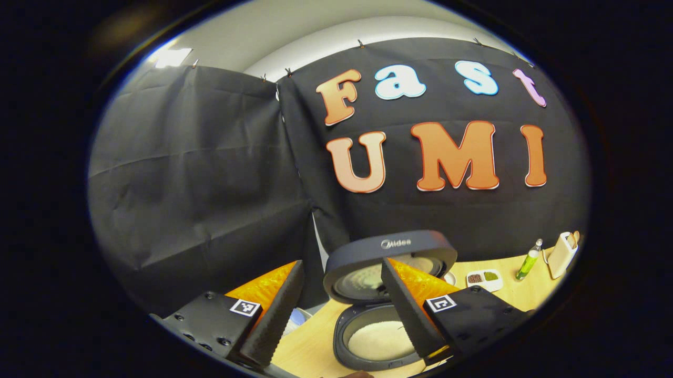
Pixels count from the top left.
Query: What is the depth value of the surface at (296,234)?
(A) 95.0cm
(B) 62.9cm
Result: A
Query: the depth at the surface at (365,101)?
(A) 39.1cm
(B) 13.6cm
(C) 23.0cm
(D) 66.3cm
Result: D
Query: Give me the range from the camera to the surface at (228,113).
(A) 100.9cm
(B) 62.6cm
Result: B
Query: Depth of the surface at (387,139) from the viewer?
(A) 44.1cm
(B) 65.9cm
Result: B
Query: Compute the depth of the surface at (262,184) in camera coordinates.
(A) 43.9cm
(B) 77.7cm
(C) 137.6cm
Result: B
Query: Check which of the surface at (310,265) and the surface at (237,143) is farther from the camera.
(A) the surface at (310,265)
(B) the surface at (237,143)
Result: A
